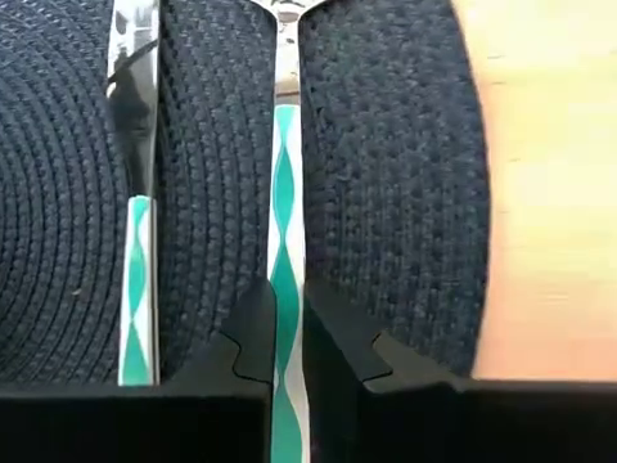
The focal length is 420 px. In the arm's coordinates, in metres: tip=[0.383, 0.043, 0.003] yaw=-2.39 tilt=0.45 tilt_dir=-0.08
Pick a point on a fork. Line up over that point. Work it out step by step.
Fork: at (287, 223)
Going straight down, the gripper lands at: (303, 297)
Gap right in the picture ≈ -0.004 m
Gap up in the picture ≈ 0.020 m
Picture right, in the arm's axes = (cos(yaw), sin(yaw)) = (cos(-2.39), sin(-2.39)) = (-0.731, -0.683)
Picture up, in the arm's axes = (-sin(yaw), cos(yaw)) = (0.683, -0.731)
Move = gap right × picture right + gap up × picture up = -0.004 × (-0.731, -0.683) + 0.020 × (0.683, -0.731) = (0.017, -0.012) m
Goal = tip + move = (0.383, 0.043) + (0.017, -0.012) = (0.400, 0.031) m
Distance to move = √(0.017² + (-0.012)²) = 0.021 m
Lined up already (within 0.02 m)? 0.021 ≥ 0.02, so no
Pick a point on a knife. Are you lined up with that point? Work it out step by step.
Knife: at (133, 75)
Going straight down, the gripper lands at: (303, 297)
Gap right in the picture ≈ -0.055 m
Gap up in the picture ≈ 0.066 m
Picture right, in the arm's axes = (cos(yaw), sin(yaw)) = (cos(-2.39), sin(-2.39)) = (-0.731, -0.683)
Picture up, in the arm's axes = (-sin(yaw), cos(yaw)) = (0.683, -0.731)
Move = gap right × picture right + gap up × picture up = -0.055 × (-0.731, -0.683) + 0.066 × (0.683, -0.731) = (0.085, -0.011) m
Goal = tip + move = (0.383, 0.043) + (0.085, -0.011) = (0.468, 0.032) m
Distance to move = √(0.085² + (-0.011)²) = 0.086 m
Lined up (within 0.02 m)? 0.086 ≥ 0.02, so no
